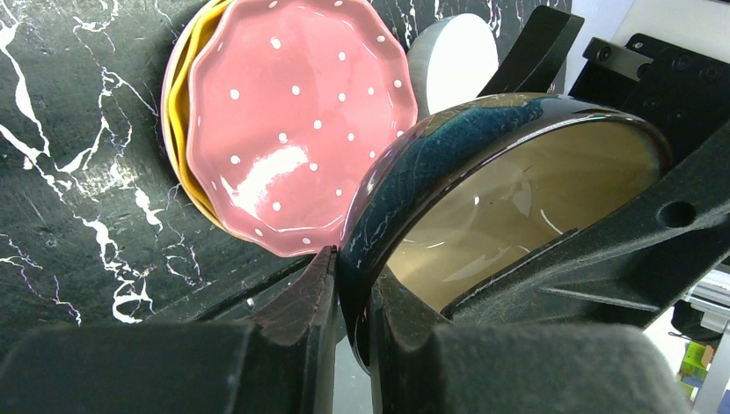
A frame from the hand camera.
Given the spot at pixel [720, 53] and the spot at pixel [348, 288], return the one closer to the camera. Answer: spot at pixel [348, 288]
Is the spot at pixel [44, 113] more in the foreground than the spot at pixel [145, 298]? Reply YES or NO. Answer: YES.
The spot at pixel [485, 241] and the spot at pixel [605, 235]: which is further from the camera? Answer: spot at pixel [485, 241]
What depth would a depth sensor at the camera report for the spot at pixel [553, 160] in cm? Answer: 14.7
Estimate the real-world distance between the spot at pixel [485, 241] and the spot at pixel [348, 288]. Report lengths in cm. Answer: 8.8
